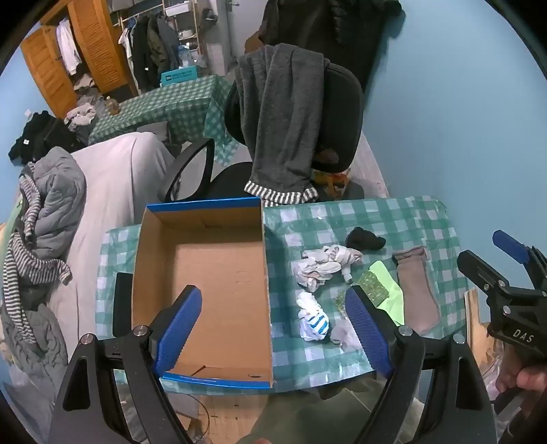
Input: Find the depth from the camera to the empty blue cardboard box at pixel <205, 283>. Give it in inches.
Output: 15.9 inches
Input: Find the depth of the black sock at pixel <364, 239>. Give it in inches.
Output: 16.1 inches
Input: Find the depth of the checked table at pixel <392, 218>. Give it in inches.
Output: 18.4 inches
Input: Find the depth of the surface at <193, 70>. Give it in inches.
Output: 54.0 inches
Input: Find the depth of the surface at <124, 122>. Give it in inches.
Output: 45.7 inches
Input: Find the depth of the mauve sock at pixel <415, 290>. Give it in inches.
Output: 14.1 inches
